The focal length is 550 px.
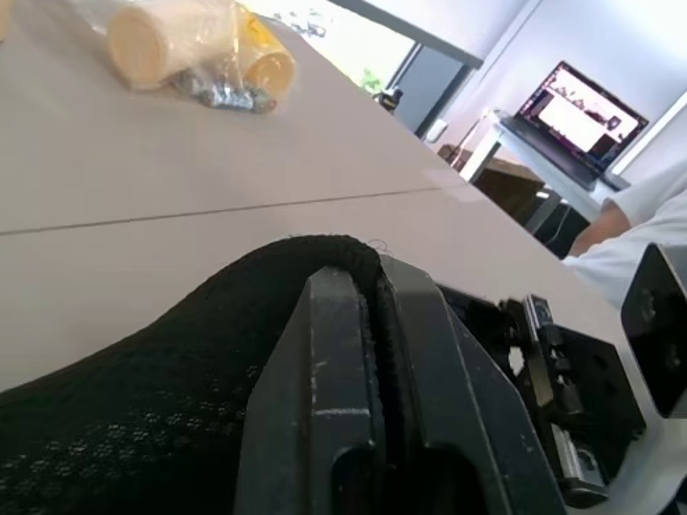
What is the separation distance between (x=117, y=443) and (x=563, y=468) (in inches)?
5.04

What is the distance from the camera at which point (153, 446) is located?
0.09m

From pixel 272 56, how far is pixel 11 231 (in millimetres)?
287

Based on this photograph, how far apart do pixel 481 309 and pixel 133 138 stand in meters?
0.24

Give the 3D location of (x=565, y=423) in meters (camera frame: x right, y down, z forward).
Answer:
(0.066, 0.050, 0.169)

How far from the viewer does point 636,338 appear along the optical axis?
0.17 m

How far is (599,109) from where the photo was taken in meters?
1.43

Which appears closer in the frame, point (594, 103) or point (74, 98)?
point (74, 98)

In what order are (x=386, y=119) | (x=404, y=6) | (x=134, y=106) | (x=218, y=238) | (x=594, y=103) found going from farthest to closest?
(x=594, y=103) > (x=404, y=6) > (x=386, y=119) > (x=134, y=106) > (x=218, y=238)

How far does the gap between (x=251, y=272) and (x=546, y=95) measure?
1527mm

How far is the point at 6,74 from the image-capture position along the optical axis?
30.2cm

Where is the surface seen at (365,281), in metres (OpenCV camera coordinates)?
(0.004, 0.004, 0.090)

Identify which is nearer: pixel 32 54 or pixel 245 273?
pixel 245 273

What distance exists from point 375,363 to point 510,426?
0.68 inches

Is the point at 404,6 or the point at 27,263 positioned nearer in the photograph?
the point at 27,263

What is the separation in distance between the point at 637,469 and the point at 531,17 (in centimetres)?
150.5

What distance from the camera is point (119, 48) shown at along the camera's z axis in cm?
36.3

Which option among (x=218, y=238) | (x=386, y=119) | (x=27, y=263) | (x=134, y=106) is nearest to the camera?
(x=27, y=263)

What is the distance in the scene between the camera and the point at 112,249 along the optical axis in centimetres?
24.9

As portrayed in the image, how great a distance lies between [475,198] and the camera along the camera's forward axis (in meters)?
0.65

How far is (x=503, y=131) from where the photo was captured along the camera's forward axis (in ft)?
4.58

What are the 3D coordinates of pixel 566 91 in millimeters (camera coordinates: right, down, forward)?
(579, -435, 1446)

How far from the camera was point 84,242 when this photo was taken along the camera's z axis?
24.3cm
